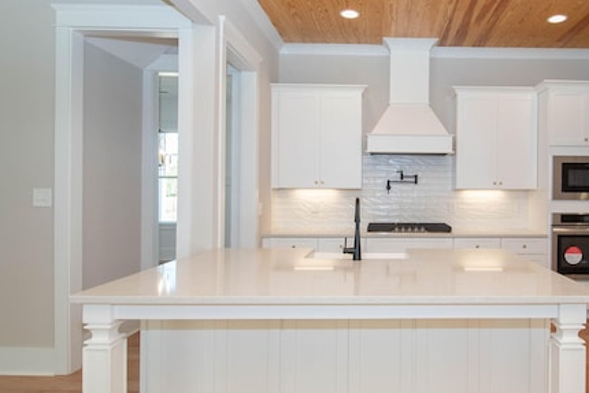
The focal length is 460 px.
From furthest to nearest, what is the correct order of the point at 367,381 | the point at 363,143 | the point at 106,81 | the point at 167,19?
1. the point at 363,143
2. the point at 106,81
3. the point at 167,19
4. the point at 367,381

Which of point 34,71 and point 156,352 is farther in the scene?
point 34,71

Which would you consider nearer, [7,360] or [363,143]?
[7,360]

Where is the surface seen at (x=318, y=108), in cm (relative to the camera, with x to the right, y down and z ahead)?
(25, -86, 447)

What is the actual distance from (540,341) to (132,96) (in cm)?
366

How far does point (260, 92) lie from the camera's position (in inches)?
158

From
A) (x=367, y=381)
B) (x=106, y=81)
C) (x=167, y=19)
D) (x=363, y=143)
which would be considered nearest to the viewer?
(x=367, y=381)

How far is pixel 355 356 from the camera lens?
219cm

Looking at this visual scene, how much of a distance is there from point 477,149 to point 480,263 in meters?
2.46

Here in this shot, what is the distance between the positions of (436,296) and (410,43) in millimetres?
3362

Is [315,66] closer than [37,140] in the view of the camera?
No

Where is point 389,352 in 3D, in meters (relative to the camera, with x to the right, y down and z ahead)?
(0.46, 0.75, 2.18)

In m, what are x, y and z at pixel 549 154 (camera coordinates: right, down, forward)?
(2.40, -0.40, 4.05)

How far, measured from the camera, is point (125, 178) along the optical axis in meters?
4.03

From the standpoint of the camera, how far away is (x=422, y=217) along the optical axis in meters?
4.68

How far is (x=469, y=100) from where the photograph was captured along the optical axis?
4334mm

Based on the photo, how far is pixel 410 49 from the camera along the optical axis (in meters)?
4.42

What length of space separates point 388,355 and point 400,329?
14 cm

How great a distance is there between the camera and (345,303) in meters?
1.66

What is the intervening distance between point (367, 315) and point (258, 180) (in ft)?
8.01

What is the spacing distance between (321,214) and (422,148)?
125 centimetres

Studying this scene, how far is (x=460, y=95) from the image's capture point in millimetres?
4341

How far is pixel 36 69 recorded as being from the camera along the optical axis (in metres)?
3.27
